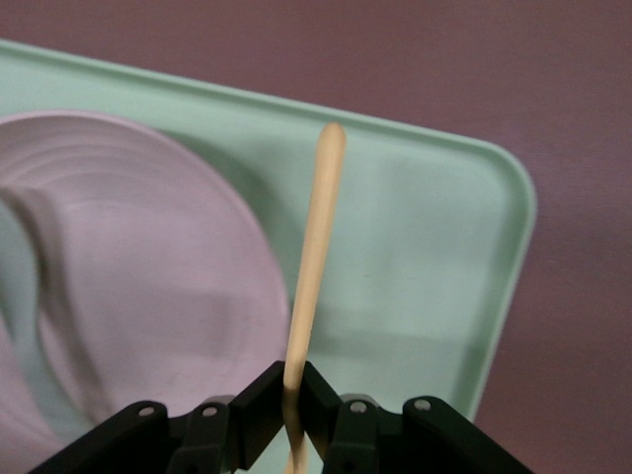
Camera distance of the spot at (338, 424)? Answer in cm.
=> about 10.1 cm
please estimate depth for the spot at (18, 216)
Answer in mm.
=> about 192 mm
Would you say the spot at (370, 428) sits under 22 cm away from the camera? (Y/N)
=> Y
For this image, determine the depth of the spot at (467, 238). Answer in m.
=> about 0.195 m
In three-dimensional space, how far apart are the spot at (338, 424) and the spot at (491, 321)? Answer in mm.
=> about 129 mm
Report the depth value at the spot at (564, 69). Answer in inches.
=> about 7.1 in
